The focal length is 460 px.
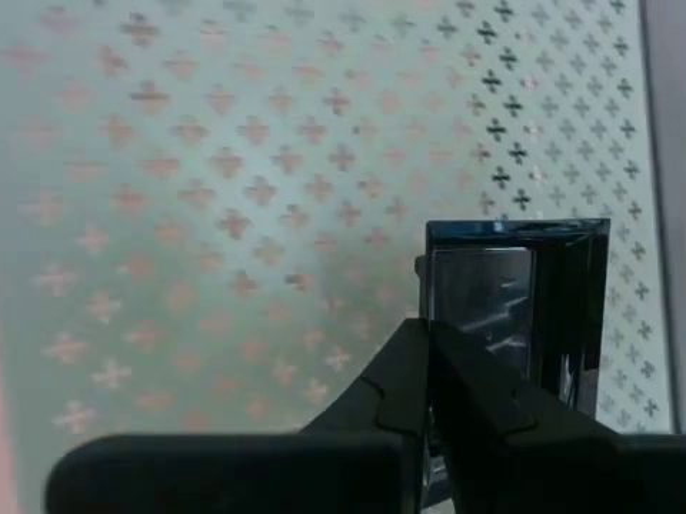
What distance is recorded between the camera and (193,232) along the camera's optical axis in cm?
24.5

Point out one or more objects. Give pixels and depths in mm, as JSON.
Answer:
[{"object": "small square black plate", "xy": [519, 306], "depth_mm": 118}]

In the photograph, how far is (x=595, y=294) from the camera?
115 millimetres

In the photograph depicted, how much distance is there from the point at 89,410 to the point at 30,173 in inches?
4.45

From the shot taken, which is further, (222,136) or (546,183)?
(546,183)

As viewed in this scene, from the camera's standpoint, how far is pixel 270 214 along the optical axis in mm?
258

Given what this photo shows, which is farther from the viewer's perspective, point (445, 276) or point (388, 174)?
point (388, 174)

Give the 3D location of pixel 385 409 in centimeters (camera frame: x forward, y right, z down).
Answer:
(6.4, 0.6, 2.1)

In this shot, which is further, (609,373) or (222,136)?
(609,373)

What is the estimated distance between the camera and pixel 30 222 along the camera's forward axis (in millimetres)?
223

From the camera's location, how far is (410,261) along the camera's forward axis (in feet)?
0.938

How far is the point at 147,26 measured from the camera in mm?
238

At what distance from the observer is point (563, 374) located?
11.9 centimetres

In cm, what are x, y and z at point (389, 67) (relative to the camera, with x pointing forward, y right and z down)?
(28.2, 2.9, -11.5)

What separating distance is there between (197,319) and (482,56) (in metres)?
0.243

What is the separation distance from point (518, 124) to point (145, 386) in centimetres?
28.0

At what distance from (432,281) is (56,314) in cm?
19.5

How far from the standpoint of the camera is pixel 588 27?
337mm
